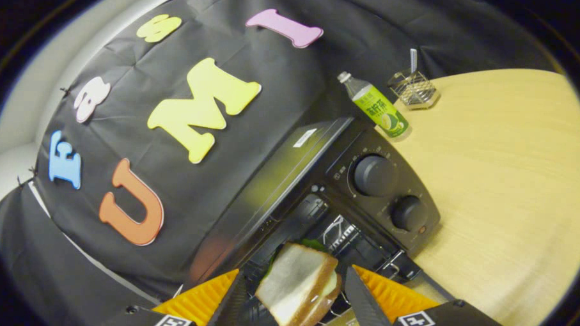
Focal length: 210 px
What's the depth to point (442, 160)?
Approx. 26.2 cm
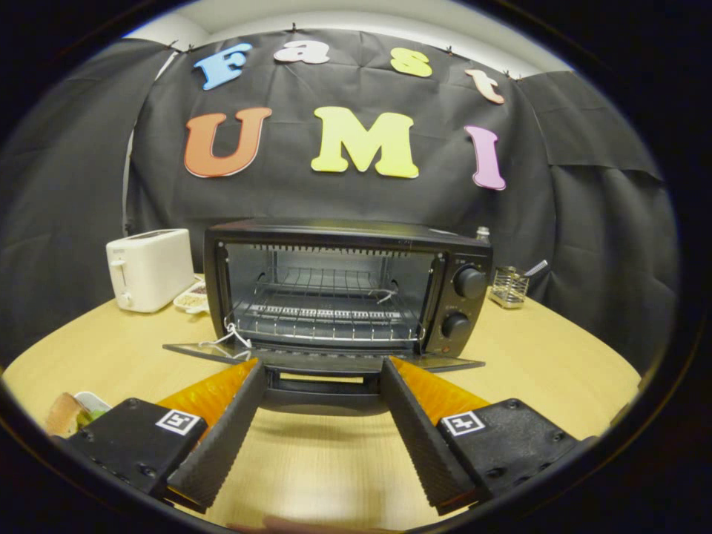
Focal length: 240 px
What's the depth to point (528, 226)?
Approx. 80.8 cm
